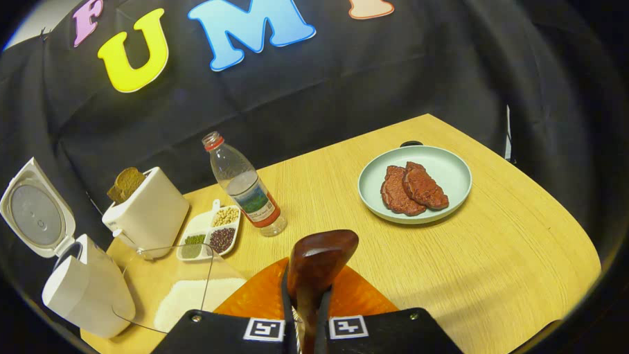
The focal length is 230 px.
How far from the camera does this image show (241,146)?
670 millimetres

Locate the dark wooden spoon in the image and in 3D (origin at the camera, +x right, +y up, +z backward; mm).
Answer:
[317,261], at (2, -39, -85)

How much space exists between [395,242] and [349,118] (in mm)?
476

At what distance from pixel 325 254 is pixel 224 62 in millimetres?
665

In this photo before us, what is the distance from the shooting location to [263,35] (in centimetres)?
50.6

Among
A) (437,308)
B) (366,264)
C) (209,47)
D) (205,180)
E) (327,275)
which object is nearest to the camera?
(327,275)

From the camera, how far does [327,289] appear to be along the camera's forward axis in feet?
0.328

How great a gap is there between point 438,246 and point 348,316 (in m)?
0.229

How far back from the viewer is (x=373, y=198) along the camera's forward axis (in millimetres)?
361

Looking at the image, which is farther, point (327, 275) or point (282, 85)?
point (282, 85)

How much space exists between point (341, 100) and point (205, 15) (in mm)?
538

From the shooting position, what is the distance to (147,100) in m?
0.544

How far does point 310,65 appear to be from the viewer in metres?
0.562

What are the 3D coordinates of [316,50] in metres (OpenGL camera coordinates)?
(0.011, 0.406, -0.539)

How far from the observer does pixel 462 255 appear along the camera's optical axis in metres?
0.223

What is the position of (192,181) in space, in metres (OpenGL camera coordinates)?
(-0.430, -0.022, -0.711)

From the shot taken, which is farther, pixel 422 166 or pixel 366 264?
pixel 422 166

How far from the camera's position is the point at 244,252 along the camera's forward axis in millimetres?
368
